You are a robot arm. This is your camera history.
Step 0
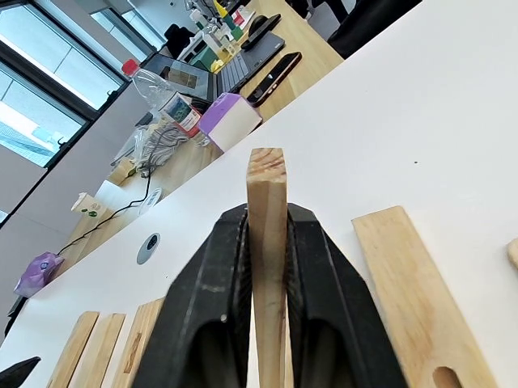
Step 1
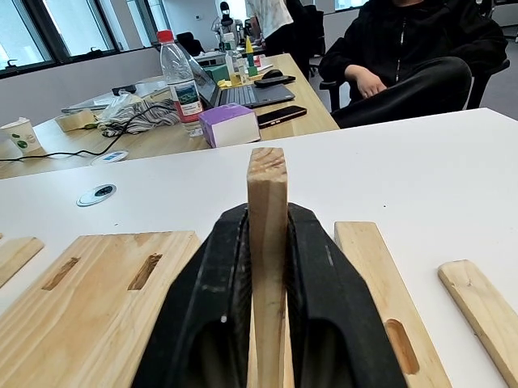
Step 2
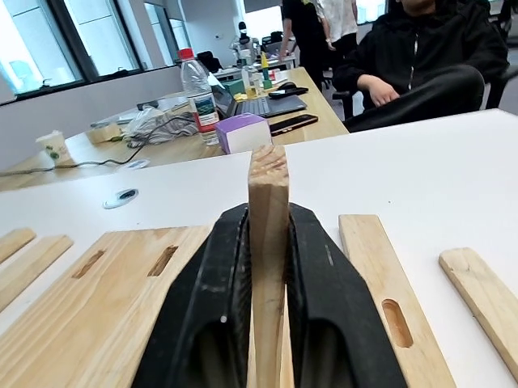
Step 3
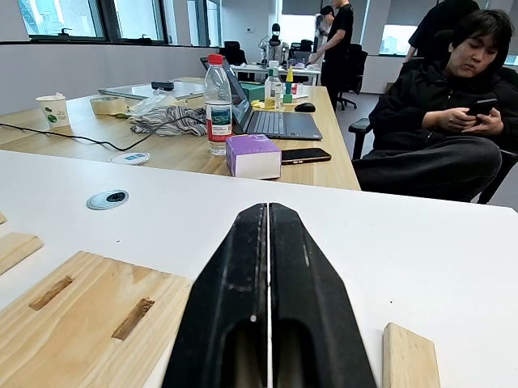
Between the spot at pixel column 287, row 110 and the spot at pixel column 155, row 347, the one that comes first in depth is the spot at pixel column 155, row 347.
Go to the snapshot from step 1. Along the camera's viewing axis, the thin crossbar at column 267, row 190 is 2.9 in out.
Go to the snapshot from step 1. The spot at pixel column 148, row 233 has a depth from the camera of 10.0 in.
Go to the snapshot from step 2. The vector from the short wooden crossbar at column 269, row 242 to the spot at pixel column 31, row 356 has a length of 8.4 in.
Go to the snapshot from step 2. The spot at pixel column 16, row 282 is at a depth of 10.2 in.
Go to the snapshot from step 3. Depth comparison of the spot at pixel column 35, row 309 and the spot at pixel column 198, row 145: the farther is the spot at pixel column 198, row 145.
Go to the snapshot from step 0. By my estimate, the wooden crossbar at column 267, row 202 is 3.0 in from the camera.
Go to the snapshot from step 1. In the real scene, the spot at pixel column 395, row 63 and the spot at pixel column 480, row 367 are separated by 42.0 in, point to point.
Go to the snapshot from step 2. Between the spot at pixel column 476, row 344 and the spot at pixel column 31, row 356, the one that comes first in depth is the spot at pixel column 476, row 344.
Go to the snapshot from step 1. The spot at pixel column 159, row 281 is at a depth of 8.2 in.
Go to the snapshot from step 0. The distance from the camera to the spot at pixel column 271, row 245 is 3.2 in.
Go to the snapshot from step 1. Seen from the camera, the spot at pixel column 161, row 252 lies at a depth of 9.1 in.
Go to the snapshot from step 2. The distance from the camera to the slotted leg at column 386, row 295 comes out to 6.5 in.
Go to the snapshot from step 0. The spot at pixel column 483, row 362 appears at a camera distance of 4.4 in.
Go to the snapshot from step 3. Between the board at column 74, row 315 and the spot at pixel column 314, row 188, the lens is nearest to the board at column 74, row 315.
